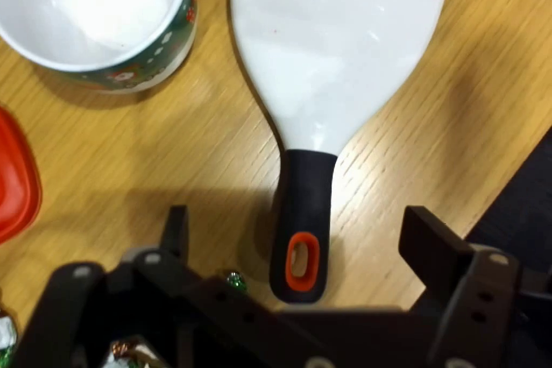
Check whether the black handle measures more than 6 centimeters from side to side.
no

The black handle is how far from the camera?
25.8 centimeters

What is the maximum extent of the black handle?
10.0 centimeters

